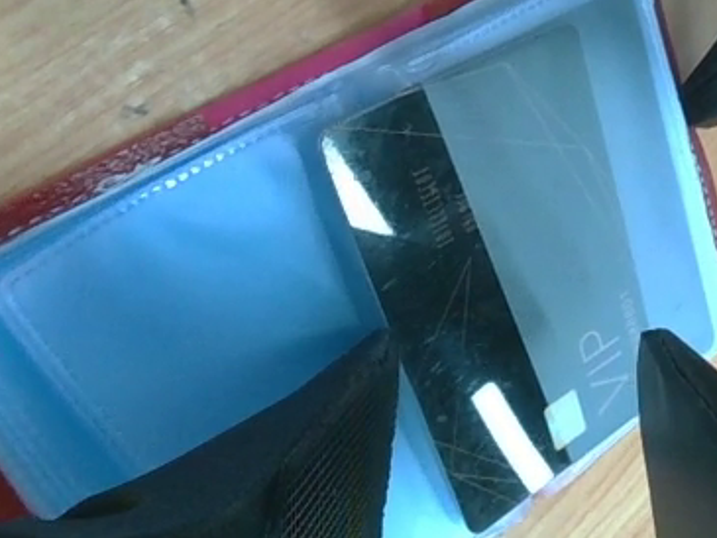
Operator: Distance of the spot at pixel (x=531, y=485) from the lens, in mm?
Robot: Around 170 millimetres.
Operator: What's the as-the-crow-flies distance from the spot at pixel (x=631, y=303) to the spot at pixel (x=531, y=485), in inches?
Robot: Around 1.7 inches.
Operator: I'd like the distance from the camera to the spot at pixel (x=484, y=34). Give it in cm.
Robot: Around 14.7 centimetres.
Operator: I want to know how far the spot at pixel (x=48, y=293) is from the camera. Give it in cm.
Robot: Around 12.6 centimetres.
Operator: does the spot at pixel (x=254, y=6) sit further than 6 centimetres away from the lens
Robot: Yep.
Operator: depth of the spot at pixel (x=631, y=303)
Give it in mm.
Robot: Around 171 millimetres.
